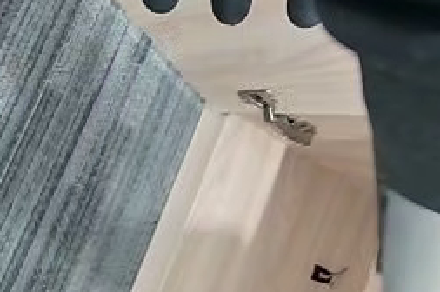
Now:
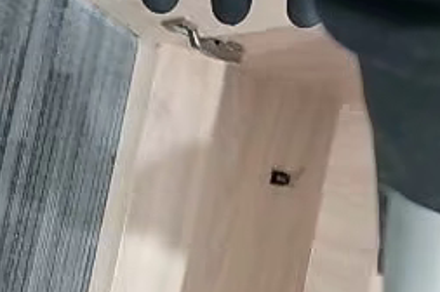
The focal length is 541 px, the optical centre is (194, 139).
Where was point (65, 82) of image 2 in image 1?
[126, 135]
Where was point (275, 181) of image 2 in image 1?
[317, 277]
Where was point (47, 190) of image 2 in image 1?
[85, 242]
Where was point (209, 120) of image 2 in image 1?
[262, 199]
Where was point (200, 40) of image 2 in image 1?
[275, 116]
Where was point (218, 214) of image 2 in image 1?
out of view
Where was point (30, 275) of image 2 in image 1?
out of view
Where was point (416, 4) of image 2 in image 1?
on the gripper
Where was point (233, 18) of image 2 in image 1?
on the gripper
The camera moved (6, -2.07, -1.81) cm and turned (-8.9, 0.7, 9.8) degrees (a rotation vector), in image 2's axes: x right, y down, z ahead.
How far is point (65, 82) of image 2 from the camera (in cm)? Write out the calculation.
Match in image 1: (126, 135)
Lens distortion: small
Without the rotation = (126, 135) rotated by (8.9, -0.7, -9.8) degrees = (112, 63)
Disparity in x = 112 - 65 = 47 px
Pixels from centre = 112 - 194 = -82 px
Depth = (focal length · move right - pixels from centre · move ahead) / disparity = (541 · 6 - (-82) · (-1.81)) / 47 = (3246 - 148.42) / 47 = 3097.58 / 47 = 65.9 cm
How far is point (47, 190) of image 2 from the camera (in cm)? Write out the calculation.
Match in image 1: (85, 242)
Lens distortion: small
Without the rotation = (85, 242) rotated by (8.9, -0.7, -9.8) degrees = (92, 174)
Disparity in x = 92 - 47 = 45 px
Pixels from centre = 92 - 194 = -102 px
Depth = (focal length · move right - pixels from centre · move ahead) / disparity = (541 · 6 - (-102) · (-1.81)) / 45 = (3246 - 184.62) / 45 = 3061.38 / 45 = 68.0 cm
